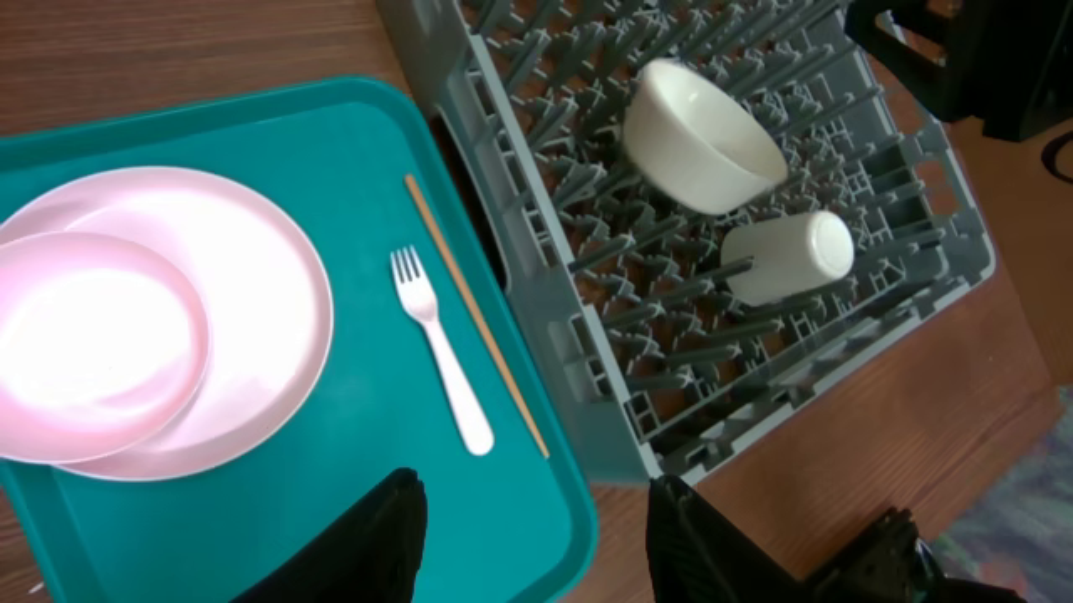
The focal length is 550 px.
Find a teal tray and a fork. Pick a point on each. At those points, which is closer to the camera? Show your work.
Teal tray: at (176, 541), depth ≈ 31.8 cm
Fork: at (411, 277), depth ≈ 39.9 cm
Compare the depths: 31.8 < 39.9
Answer: teal tray
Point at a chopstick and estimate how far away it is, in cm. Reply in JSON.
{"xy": [411, 181], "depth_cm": 41.5}
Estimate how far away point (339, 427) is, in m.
0.365
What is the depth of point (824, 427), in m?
0.556
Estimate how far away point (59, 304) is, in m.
0.306
